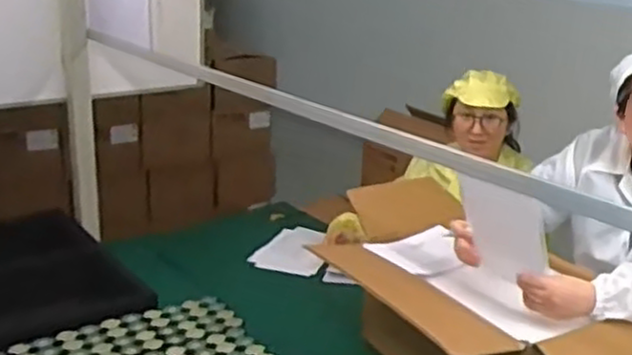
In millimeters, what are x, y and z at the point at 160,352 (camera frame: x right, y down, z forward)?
(-239, 281, 1279)

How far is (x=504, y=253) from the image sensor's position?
1.26 metres

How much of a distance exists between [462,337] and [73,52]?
1.13 meters

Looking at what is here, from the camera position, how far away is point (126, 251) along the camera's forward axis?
1794 mm

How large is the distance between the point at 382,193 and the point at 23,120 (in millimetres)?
1597

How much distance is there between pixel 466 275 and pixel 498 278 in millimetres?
110

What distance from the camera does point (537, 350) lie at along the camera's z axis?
112.4 centimetres

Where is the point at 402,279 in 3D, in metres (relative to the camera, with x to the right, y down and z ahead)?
(0.163, 0.187, 1.368)

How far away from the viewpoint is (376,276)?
1.36 meters

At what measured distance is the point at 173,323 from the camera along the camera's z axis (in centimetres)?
136.4

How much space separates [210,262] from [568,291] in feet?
3.05

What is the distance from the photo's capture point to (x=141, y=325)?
134.9 centimetres

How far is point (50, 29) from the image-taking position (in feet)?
5.69

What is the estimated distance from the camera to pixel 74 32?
1771 mm

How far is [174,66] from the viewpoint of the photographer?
5.631ft

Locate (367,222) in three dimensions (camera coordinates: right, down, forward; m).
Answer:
(0.117, 0.099, 1.628)

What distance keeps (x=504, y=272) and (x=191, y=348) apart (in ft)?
1.76
